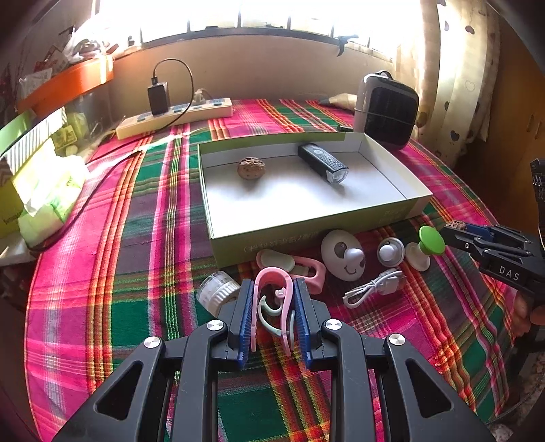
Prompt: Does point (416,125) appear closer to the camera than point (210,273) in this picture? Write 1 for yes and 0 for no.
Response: 0

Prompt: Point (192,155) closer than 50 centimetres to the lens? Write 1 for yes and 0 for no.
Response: 1

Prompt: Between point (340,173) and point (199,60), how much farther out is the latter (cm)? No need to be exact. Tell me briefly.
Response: 18 centimetres behind.

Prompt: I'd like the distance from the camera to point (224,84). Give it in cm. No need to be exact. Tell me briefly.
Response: Looks like 47 centimetres.

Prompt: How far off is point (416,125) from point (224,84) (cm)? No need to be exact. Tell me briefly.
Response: roughly 55 centimetres

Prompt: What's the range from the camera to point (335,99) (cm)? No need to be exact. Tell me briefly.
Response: The camera is 46 centimetres from point (335,99).

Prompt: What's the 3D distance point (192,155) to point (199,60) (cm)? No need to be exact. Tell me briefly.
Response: It comes to 39 centimetres.

